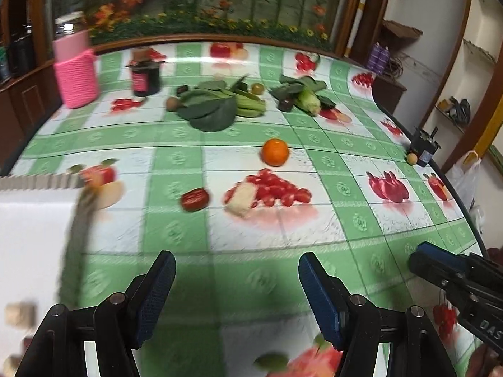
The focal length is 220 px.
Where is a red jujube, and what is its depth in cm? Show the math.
Location: (195, 199)
Endpoints: (181, 207), (209, 194)
Apparent size = sqrt((209 - 181)^2 + (207 - 194)^2) = 31 px
Physical size ≈ 2.8 cm
Distance from the camera = focal length * physical size / apparent size = 220 * 2.8 / 31 = 19.9 cm
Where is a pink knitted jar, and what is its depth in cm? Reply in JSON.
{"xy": [76, 76], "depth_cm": 26.2}
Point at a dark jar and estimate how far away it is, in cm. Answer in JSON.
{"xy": [146, 78], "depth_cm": 31.7}
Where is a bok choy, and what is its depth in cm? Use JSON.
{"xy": [311, 101], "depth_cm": 34.7}
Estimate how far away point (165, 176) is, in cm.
22.5
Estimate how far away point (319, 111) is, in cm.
35.4
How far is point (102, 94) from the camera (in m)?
0.346
